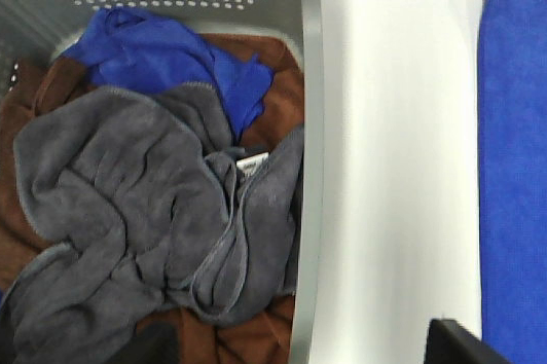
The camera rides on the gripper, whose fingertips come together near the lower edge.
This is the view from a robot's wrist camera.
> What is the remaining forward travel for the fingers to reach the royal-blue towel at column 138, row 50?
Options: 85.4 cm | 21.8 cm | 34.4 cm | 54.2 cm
34.4 cm
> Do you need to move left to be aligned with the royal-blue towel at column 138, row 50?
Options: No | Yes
Yes
